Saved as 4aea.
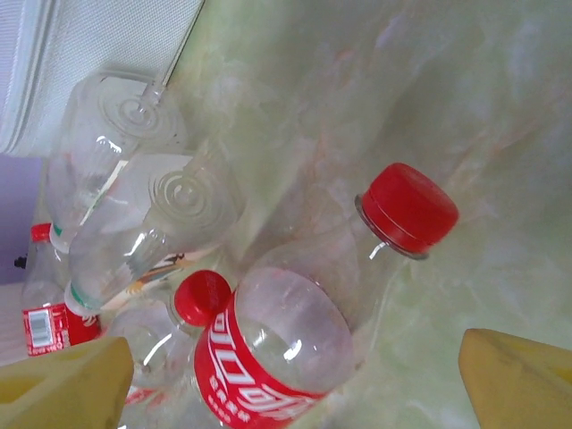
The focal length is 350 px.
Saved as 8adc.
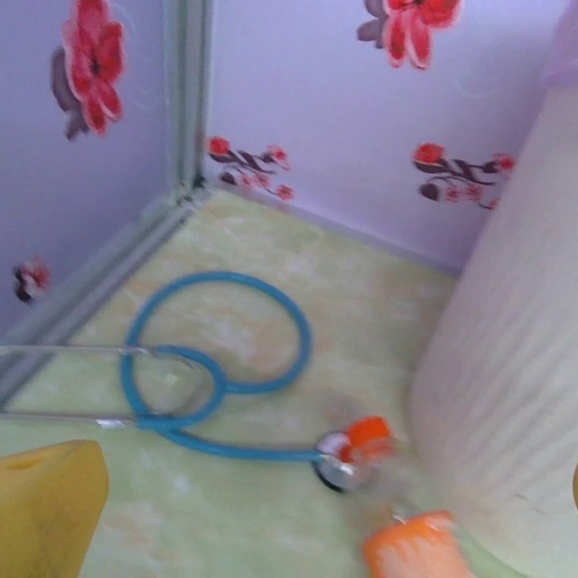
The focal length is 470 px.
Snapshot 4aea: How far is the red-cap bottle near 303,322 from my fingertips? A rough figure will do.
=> The red-cap bottle near 303,322 sits 2 inches from the gripper's fingertips.
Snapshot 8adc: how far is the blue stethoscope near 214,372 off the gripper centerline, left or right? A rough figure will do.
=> The TCP must translate sideways to align with the blue stethoscope near 214,372, by 4 inches to the left.
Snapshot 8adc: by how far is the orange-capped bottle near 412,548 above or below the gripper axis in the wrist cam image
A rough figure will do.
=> To line the gripper up with the orange-capped bottle near 412,548 in its own frame, it must move 7 inches down.
